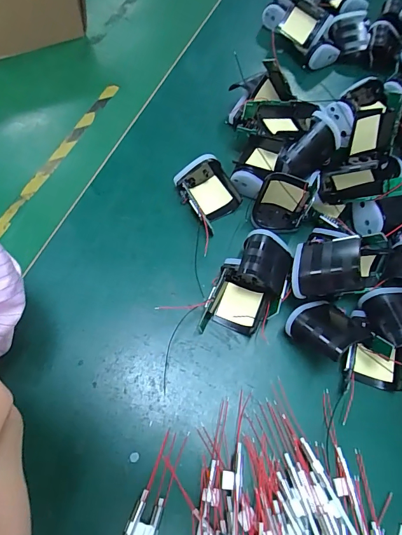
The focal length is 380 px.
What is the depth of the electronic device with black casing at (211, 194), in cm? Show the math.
Endpoints: (186, 165), (228, 214)
True size ≈ 4.7 cm
Apparent size = √((228 − 186)² + (214 − 165)²) = 65 px
Depth = focal length × true size ÷ apparent size = 380 × 4.7 ÷ 65 = 27.5 cm
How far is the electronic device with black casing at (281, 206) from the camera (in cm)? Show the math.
Endpoints: (253, 224), (318, 174)
True size ≈ 5.8 cm
Apparent size = √((318 − 253)² + (224 − 174)²) = 82 px
Depth = focal length × true size ÷ apparent size = 380 × 5.8 ÷ 82 = 26.9 cm
